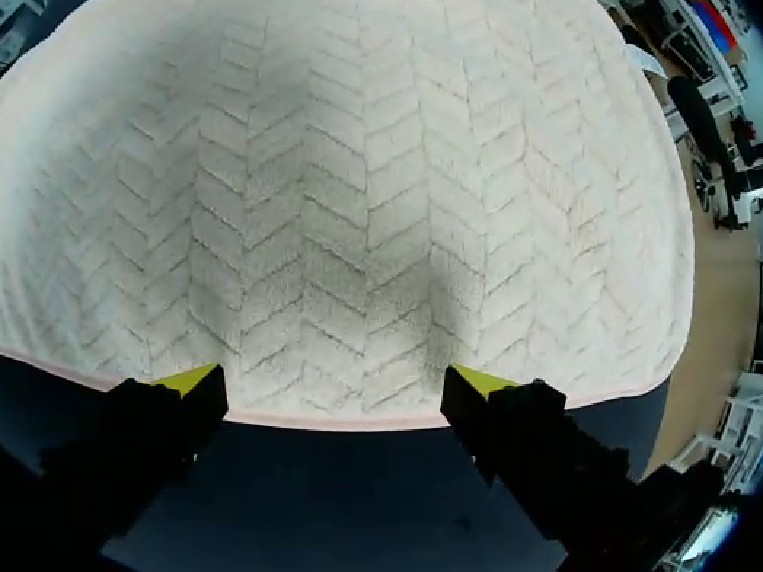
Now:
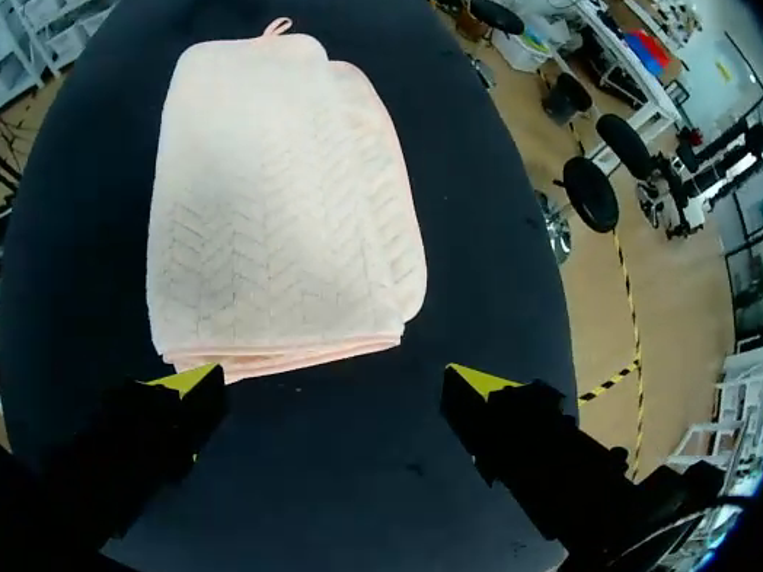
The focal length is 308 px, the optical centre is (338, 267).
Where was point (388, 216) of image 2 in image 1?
[480, 106]
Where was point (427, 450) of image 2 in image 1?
[489, 501]
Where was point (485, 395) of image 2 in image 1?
on the gripper
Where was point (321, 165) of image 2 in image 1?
[361, 20]
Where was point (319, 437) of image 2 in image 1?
[328, 483]
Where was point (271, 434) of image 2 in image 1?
[251, 470]
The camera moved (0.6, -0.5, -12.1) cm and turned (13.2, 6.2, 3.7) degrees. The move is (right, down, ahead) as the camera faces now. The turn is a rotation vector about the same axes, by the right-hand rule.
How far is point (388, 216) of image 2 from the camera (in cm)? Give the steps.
Match in image 1: (480, 106)
Lens distortion: too large to triangulate
Depth ≈ 26.4 cm
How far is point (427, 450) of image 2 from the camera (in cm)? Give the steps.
Match in image 1: (489, 501)
Lens distortion: too large to triangulate
Depth ≈ 21.3 cm
